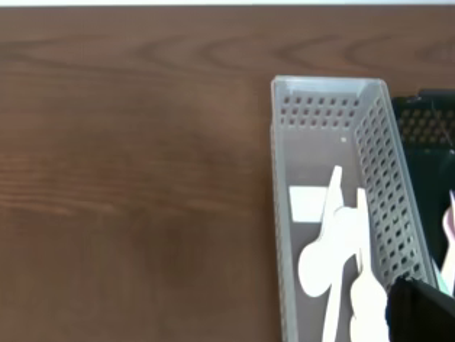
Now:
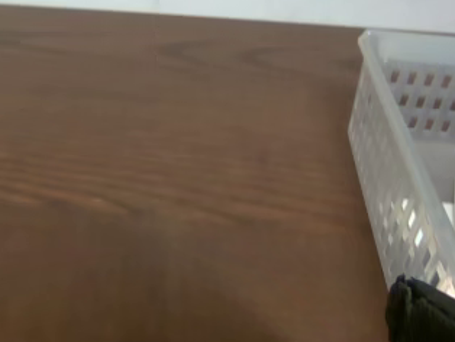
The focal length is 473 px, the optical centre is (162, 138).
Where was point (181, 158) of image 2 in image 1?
[158, 165]
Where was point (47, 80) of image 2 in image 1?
[55, 97]
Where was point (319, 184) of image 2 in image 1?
[246, 178]
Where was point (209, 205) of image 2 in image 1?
[177, 202]
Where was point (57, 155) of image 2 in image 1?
[76, 171]
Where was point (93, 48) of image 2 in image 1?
[84, 56]
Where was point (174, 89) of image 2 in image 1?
[149, 97]
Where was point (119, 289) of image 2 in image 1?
[128, 266]
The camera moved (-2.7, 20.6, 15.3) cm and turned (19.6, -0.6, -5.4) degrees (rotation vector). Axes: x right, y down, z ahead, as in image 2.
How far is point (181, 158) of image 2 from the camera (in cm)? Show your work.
Same point in image 1: (158, 165)
Lens distortion: small
With the camera's turn undone = (158, 165) rotated by (-19.6, 0.6, 5.4) degrees = (152, 337)
Parallax in y = 337 - 158 = 179 px
Pixels from centre = 337 - 138 = 199 px
Depth = (focal length · move down - pixels from centre · move ahead) / parallax = (473 · 20.6 - 199 · 15.3) / 179 = (9743.8 - 3044.7) / 179 = 6699.1 / 179 = 37.4 cm
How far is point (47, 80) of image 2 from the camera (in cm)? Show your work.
Same point in image 1: (55, 97)
Lens distortion: small
With the camera's turn undone = (55, 97) rotated by (-19.6, 0.6, 5.4) degrees = (54, 251)
Parallax in y = 251 - 80 = 171 px
Pixels from centre = 251 - 138 = 113 px
Depth = (focal length · move down - pixels from centre · move ahead) / parallax = (473 · 20.6 - 113 · 15.3) / 171 = (9743.8 - 1728.9) / 171 = 8014.9 / 171 = 46.9 cm
